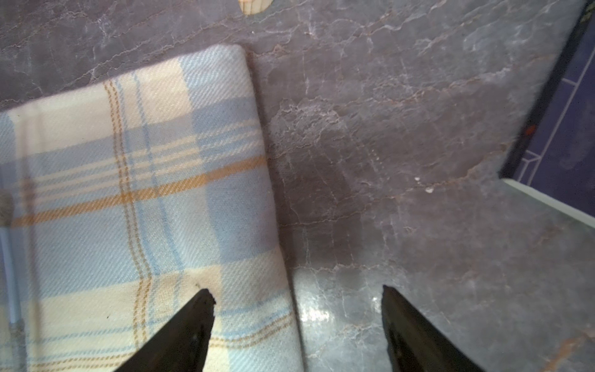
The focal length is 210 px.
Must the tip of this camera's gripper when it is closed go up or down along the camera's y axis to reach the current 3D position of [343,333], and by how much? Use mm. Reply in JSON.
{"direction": "down", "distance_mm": 49}

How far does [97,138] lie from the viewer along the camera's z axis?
15.8 cm

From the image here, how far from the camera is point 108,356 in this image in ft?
0.462

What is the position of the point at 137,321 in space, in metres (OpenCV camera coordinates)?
(-0.106, 0.088, 0.142)

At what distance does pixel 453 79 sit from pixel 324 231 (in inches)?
5.47

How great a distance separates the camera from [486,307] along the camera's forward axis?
0.452 ft

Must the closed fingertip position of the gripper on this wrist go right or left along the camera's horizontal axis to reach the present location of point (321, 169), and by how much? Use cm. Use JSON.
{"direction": "right", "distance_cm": 2.0}

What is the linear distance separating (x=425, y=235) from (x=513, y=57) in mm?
133

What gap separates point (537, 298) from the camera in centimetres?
13.5

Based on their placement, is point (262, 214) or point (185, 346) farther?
point (262, 214)

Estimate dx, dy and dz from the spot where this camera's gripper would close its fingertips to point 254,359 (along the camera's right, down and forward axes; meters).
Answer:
(-0.026, 0.053, 0.036)

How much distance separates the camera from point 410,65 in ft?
0.510

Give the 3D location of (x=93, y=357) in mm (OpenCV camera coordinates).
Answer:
(-138, 112, 143)

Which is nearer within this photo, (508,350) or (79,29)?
(508,350)

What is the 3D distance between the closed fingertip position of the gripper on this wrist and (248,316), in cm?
5.7

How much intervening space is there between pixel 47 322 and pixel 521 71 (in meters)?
0.377

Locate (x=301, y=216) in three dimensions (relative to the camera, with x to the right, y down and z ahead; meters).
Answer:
(0.005, 0.024, 0.157)

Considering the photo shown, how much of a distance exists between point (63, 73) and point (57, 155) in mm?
82

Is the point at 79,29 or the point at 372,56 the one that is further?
the point at 79,29

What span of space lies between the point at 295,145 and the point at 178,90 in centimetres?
9.3

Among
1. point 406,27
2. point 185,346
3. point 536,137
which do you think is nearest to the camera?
point 185,346

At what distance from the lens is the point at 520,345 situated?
0.440 feet

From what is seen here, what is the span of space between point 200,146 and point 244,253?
0.077 meters

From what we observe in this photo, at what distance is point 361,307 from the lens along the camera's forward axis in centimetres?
14.7

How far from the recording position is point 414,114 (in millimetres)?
152

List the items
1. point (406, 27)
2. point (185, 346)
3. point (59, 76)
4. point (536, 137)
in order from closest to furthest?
1. point (185, 346)
2. point (536, 137)
3. point (406, 27)
4. point (59, 76)

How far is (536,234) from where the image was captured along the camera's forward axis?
13.8cm
